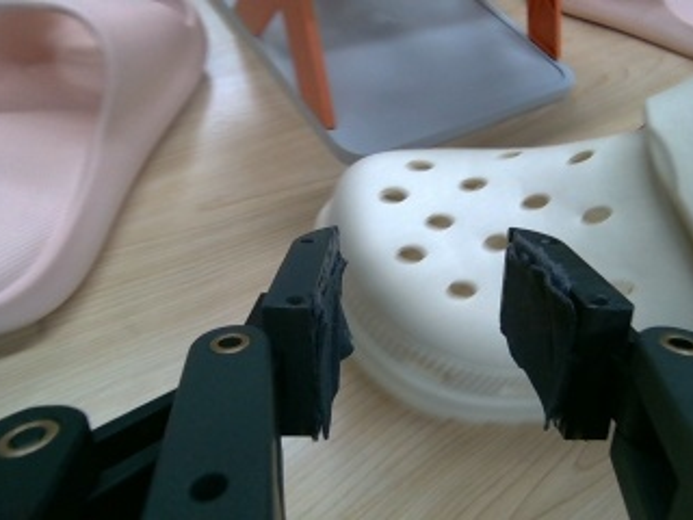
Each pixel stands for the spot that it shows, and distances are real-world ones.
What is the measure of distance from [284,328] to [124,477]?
29 mm

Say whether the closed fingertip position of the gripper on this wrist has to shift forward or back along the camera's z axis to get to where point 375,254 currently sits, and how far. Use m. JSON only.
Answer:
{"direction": "forward", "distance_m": 0.061}

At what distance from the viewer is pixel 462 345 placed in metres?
0.160

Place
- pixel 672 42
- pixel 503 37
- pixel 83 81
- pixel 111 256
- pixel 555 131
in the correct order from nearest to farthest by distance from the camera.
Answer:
pixel 111 256 < pixel 83 81 < pixel 555 131 < pixel 503 37 < pixel 672 42

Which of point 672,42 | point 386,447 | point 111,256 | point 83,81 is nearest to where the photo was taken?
point 386,447

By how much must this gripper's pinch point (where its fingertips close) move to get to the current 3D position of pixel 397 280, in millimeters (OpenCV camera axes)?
(1, 5, 57)

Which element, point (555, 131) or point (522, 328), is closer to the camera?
point (522, 328)

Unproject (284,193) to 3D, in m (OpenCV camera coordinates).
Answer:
(-0.037, -0.041, 0.292)

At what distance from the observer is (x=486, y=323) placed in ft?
0.523

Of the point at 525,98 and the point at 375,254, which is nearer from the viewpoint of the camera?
the point at 375,254

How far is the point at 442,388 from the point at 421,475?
0.065 metres

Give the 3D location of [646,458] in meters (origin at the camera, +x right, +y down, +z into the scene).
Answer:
(0.044, 0.029, 0.066)

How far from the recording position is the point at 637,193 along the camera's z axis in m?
0.165

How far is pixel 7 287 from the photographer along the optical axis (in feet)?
0.686

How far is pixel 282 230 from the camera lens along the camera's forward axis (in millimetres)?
276

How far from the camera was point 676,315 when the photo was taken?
0.152 meters

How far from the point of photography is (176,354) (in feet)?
0.751

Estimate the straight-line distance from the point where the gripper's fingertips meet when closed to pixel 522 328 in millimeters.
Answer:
28

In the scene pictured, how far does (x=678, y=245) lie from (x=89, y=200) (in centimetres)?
25.8

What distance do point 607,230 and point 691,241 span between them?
2.7 centimetres

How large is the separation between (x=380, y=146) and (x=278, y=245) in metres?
0.102

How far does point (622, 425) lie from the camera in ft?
0.234

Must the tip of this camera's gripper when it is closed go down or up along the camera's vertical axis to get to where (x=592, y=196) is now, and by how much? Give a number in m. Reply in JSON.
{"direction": "up", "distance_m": 0.026}

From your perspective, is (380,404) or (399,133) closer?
(380,404)

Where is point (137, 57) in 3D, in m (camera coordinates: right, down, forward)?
(-0.111, -0.108, 0.256)

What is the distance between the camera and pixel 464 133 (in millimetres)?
348

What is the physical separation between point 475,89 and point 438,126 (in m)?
0.059
